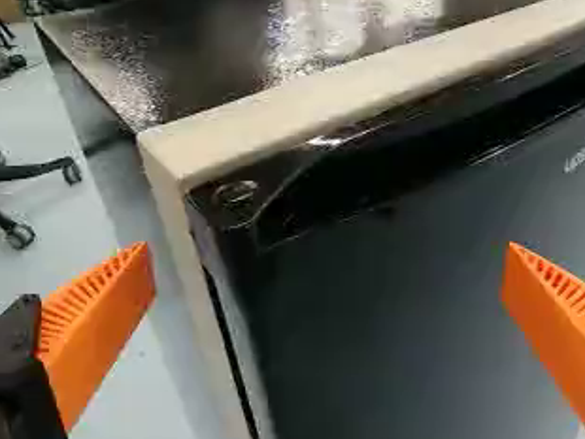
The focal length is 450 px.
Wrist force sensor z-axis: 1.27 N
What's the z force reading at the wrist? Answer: 1.27 N
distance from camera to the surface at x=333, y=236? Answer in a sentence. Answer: From the lens, the surface at x=333, y=236 is about 163 mm away.
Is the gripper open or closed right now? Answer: Open
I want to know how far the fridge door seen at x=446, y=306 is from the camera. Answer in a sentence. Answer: From where the picture was taken, the fridge door seen at x=446, y=306 is about 233 mm away.
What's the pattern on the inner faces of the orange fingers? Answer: Parallel ribs or slots
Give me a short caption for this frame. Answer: Orange gripper facing a black appliance
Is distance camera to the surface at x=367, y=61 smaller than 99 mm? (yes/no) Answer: no
